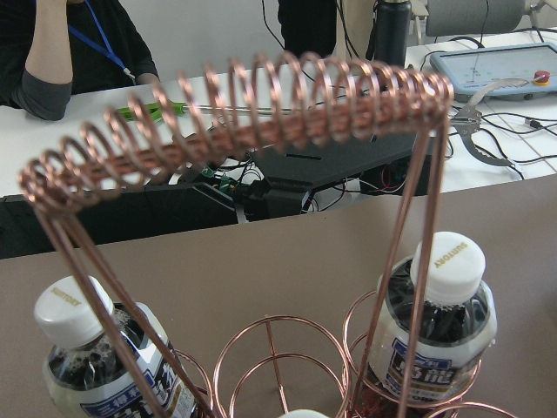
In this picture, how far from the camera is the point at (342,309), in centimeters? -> approximately 41.2 cm
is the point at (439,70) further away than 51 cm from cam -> yep
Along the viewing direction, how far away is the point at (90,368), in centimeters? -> approximately 19.2 cm
